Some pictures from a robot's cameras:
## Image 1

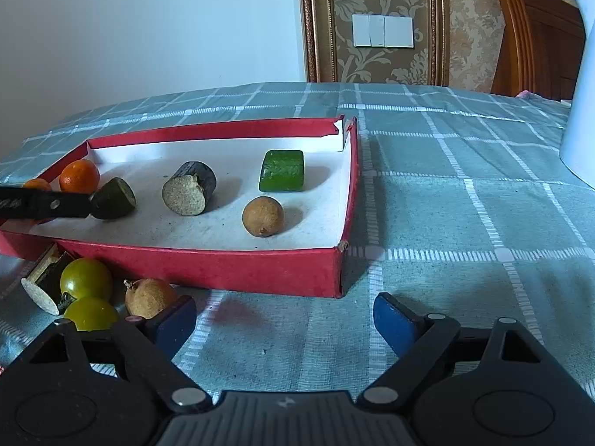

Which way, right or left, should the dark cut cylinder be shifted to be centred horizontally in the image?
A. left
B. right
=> B
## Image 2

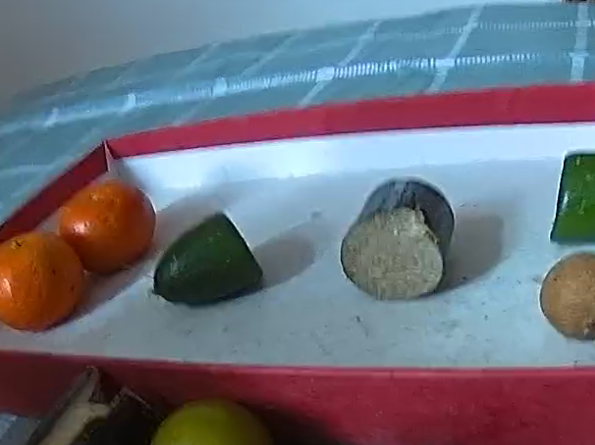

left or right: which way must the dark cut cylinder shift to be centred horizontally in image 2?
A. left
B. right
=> A
